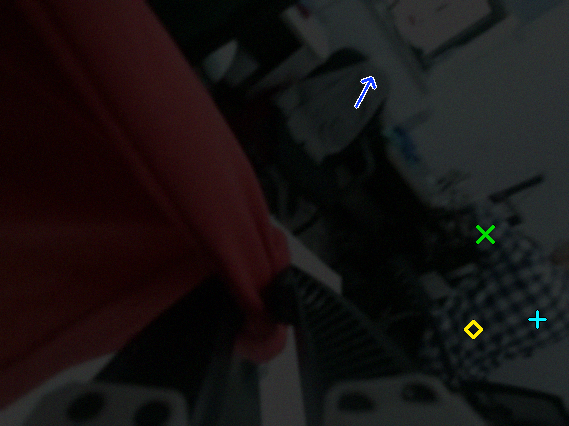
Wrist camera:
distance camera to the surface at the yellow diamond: 165 cm
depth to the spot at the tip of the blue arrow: 186 cm
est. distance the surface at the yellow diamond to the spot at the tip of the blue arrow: 119 cm
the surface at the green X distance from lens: 175 cm
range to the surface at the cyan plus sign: 156 cm
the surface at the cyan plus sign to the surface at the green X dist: 39 cm
